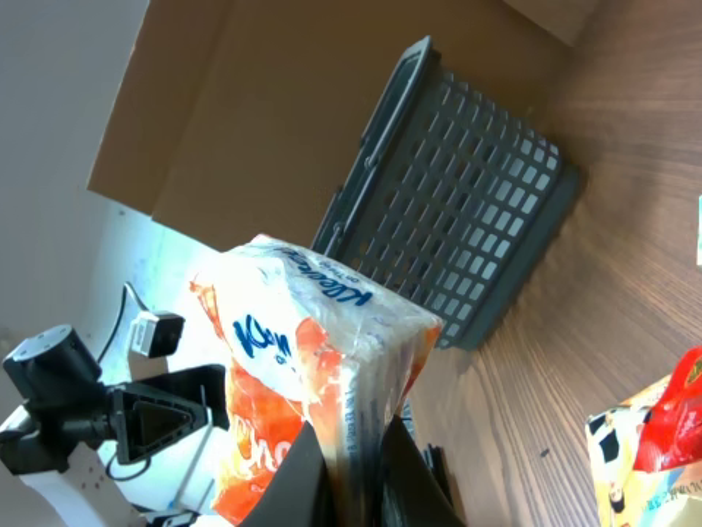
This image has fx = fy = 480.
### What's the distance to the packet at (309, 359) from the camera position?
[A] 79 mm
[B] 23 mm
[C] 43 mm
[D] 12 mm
A

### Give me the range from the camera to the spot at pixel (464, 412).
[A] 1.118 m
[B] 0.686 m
B

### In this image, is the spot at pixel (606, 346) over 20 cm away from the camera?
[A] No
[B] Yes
B

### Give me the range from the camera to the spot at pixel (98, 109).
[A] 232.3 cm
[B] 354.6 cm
A

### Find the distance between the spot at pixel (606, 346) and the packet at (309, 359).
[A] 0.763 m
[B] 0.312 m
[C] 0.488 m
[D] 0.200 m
C

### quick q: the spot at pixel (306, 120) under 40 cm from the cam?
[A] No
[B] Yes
A

